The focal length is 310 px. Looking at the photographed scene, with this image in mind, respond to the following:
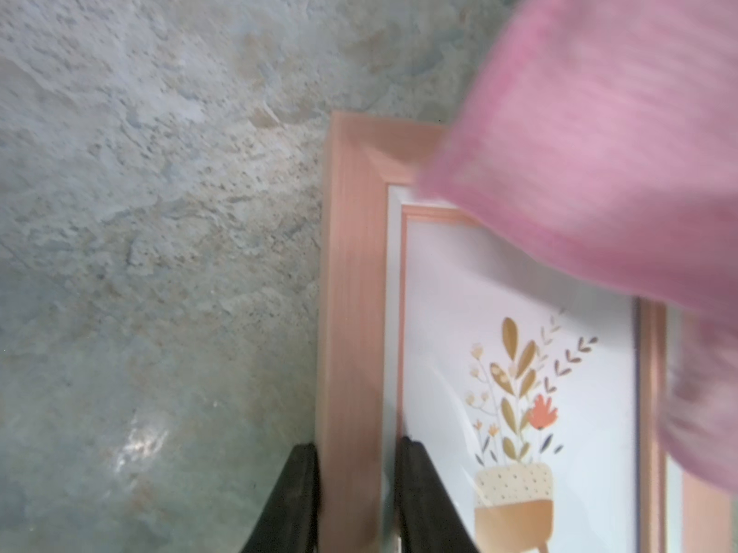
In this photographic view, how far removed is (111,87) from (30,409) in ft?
0.29

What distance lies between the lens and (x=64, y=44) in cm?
8.3

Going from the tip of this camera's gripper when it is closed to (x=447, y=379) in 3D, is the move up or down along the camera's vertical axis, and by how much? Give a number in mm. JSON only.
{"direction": "up", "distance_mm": 20}

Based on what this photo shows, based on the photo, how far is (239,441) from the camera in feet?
0.30

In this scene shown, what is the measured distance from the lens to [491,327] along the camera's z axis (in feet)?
0.34

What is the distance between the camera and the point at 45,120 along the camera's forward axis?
0.269 ft

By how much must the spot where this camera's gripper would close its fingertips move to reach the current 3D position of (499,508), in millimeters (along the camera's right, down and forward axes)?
(46, 20, 7)

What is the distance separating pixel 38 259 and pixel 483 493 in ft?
0.48

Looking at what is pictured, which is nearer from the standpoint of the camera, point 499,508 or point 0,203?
point 0,203

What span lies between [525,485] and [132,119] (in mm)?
162

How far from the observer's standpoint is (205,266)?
3.59 inches

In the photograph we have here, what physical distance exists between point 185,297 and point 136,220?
25 mm

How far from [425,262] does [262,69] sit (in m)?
0.08

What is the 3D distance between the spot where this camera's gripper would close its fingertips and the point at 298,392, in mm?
25

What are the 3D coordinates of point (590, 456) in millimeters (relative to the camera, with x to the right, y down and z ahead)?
(76, 58, 109)

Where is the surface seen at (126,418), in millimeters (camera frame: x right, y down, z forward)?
(-70, 38, 86)

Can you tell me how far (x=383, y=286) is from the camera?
0.287 feet

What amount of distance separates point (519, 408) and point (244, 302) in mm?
94

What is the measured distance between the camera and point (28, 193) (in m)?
0.08

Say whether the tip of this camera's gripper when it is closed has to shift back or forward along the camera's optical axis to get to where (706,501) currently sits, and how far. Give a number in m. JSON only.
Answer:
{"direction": "forward", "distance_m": 0.019}

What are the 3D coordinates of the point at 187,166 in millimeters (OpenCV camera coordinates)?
(-54, -31, 90)

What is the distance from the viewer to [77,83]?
0.275ft

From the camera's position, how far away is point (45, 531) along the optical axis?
81 mm
